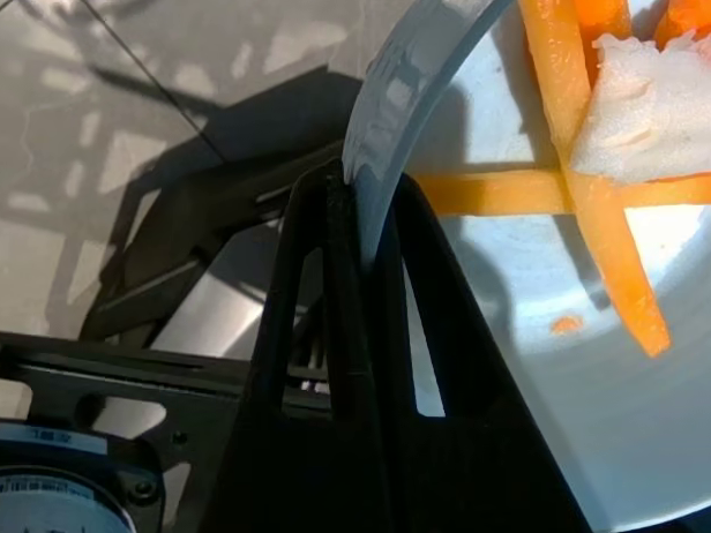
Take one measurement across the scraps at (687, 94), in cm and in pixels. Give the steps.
Actual span ≈ 2.3 cm
Opposite edges: (670, 178), (699, 39)
Apparent span = √((699 − 670)² + (178 − 39)²) = 142 px
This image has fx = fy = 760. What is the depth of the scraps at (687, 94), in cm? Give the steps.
Distance = focal length × actual span ÷ apparent span = 760 × 2.3 ÷ 142 = 12.3 cm
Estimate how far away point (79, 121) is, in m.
0.735
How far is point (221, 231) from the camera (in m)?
0.571
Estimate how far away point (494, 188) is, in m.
0.137
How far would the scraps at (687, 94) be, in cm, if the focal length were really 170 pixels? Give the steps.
Distance = focal length × actual span ÷ apparent span = 170 × 2.3 ÷ 142 = 2.8 cm
